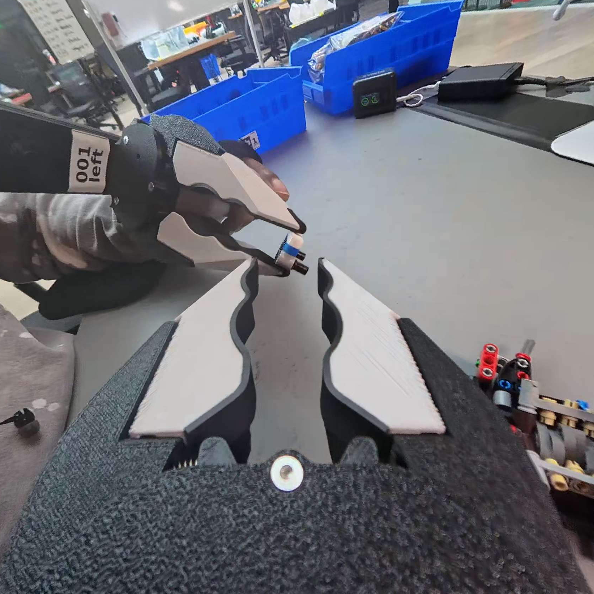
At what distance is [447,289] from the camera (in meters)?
0.241

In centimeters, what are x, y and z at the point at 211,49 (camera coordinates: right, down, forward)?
(-74.2, -214.2, 238.3)

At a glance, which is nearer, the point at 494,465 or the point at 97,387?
the point at 494,465

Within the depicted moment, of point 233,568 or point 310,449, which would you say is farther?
point 310,449

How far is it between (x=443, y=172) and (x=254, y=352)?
1.030ft

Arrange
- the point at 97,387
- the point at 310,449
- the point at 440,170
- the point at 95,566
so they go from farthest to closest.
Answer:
the point at 440,170
the point at 97,387
the point at 310,449
the point at 95,566

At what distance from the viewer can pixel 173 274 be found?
35.5cm

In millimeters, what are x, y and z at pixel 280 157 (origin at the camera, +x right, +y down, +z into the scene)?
(-30, -256, 512)

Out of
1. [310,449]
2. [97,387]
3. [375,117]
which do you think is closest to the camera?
[310,449]

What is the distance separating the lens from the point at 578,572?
1.88 inches

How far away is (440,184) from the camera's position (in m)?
0.338

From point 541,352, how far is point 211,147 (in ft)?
0.806

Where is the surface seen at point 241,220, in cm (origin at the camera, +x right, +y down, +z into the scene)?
(-4.7, -6.5, 23.6)

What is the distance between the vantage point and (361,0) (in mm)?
2809

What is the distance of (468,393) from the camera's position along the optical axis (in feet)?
0.238

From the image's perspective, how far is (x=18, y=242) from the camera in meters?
0.295

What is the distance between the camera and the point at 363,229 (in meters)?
0.319

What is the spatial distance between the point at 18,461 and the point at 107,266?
0.222m

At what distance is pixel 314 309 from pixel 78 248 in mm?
277

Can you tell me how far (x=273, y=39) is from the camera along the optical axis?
4.395 metres

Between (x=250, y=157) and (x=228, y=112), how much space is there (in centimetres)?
32.8

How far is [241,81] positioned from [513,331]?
28.04 inches

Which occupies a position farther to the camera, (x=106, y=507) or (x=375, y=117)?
(x=375, y=117)
